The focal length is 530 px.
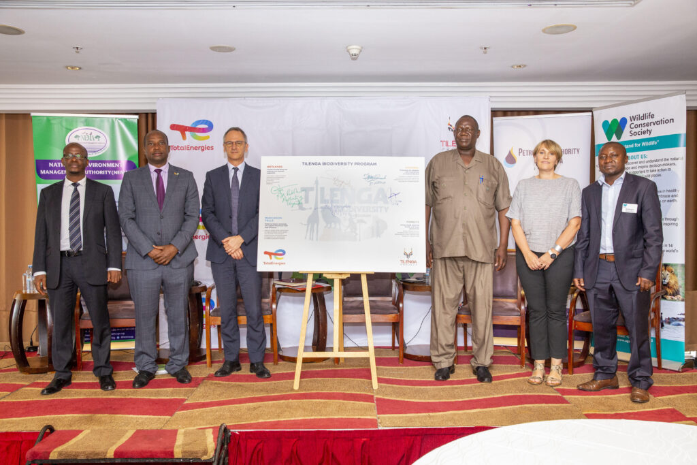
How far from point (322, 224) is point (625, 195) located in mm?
2083

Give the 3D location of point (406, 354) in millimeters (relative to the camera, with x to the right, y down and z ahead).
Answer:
(497, 1053, 4582)

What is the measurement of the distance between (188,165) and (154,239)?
4.83 ft

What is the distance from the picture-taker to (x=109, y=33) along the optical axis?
3.84 metres

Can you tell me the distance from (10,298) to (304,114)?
3552 millimetres

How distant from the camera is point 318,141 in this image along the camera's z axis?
5.16 meters

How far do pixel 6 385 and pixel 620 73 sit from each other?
586 centimetres

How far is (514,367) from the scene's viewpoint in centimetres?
428

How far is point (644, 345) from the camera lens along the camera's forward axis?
362cm

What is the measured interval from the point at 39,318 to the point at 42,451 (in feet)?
8.90

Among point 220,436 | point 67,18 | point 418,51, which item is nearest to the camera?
point 220,436

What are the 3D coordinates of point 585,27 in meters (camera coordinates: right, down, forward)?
(1.69, -1.46, 3.78)

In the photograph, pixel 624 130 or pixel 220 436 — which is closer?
pixel 220 436

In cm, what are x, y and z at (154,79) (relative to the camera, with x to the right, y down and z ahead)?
(-189, -148, 515)

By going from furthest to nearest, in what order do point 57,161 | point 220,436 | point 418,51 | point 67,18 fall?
point 57,161
point 418,51
point 67,18
point 220,436

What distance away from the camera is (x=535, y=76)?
5109mm

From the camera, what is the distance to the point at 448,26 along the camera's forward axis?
12.3 feet

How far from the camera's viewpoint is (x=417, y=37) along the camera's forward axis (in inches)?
156

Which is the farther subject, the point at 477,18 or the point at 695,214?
the point at 695,214

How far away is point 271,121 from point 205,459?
143 inches

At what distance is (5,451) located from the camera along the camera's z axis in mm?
2984

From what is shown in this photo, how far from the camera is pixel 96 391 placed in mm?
3812

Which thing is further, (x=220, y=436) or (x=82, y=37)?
(x=82, y=37)
